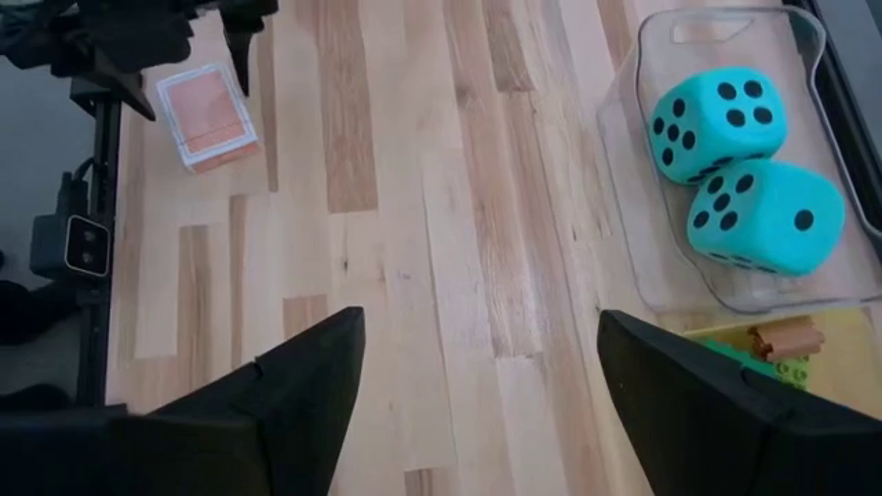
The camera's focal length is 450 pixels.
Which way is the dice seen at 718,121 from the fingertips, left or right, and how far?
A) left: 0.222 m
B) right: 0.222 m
B)

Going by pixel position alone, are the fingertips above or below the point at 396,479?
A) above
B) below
A)

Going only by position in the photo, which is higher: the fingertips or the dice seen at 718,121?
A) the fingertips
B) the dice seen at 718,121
B)

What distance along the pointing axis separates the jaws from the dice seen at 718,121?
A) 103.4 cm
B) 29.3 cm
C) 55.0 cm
B)

